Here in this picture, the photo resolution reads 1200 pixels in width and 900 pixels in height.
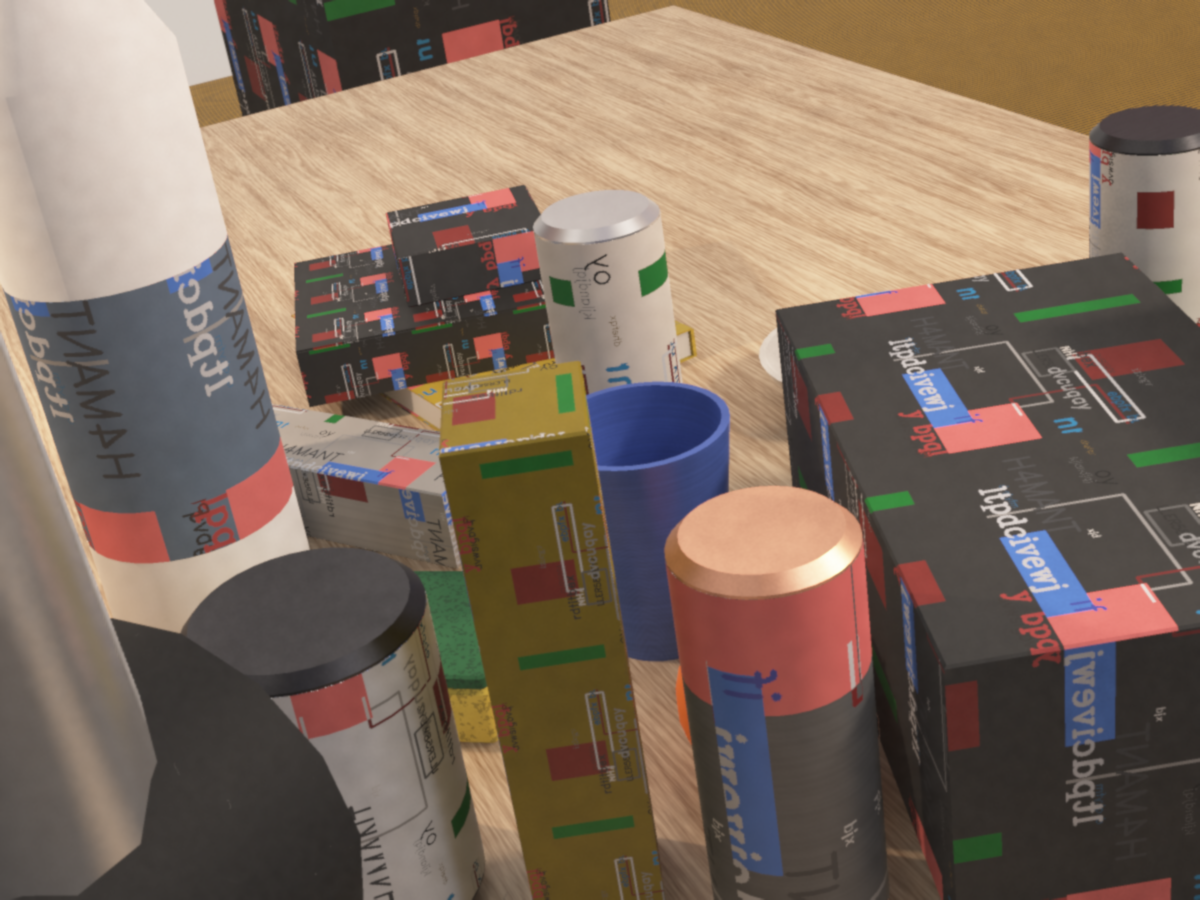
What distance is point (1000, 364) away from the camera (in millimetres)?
579

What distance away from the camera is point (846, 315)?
633mm

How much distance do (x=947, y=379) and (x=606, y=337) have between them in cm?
15.8

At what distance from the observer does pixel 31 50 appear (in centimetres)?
57.1

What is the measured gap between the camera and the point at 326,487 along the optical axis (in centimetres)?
72.0

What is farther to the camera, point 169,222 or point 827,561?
point 169,222

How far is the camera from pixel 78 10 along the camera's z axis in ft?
1.891

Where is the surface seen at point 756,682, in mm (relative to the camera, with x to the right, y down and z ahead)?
(41, 61, 431)

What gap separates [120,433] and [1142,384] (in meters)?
0.376

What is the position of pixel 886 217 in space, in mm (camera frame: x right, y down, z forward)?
(173, -140, 990)

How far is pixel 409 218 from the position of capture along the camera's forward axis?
0.879m

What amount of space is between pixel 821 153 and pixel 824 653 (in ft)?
2.405

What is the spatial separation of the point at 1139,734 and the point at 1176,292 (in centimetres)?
29.1

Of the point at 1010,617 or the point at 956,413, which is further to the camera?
the point at 956,413

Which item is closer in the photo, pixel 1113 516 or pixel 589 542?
pixel 589 542

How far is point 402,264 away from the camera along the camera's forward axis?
0.831m

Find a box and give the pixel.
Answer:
(550, 630)

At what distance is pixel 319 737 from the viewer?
1.505 ft
